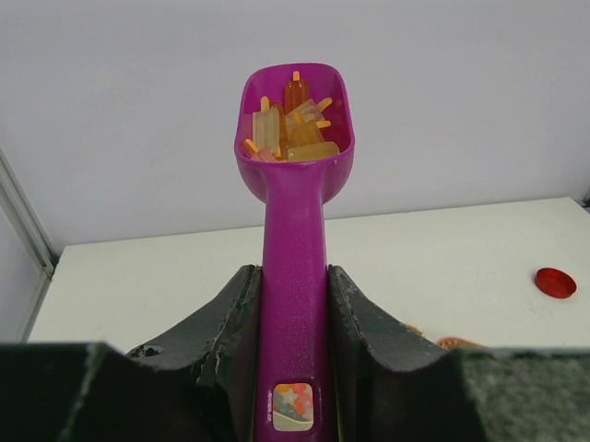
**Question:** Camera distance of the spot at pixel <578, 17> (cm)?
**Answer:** 64.5

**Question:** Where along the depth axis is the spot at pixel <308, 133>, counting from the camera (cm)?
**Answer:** 20.2

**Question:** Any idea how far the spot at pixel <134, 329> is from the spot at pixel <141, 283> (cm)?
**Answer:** 10.0

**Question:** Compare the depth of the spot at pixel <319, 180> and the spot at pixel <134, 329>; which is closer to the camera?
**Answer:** spot at pixel <319, 180>

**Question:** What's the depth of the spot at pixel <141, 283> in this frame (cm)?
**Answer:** 71.0

